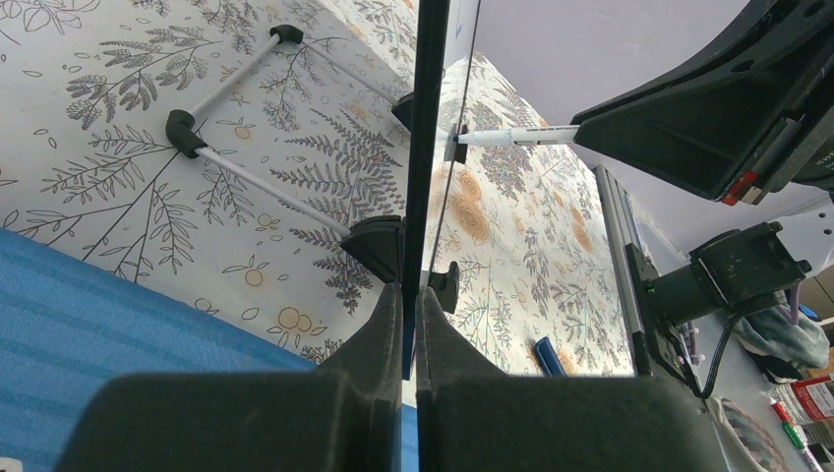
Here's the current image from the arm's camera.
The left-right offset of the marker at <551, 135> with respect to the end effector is 0.078m to the right.
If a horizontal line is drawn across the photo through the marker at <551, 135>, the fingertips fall below it.
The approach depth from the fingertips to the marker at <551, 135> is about 0.120m.
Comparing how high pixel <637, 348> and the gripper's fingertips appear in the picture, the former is lower.
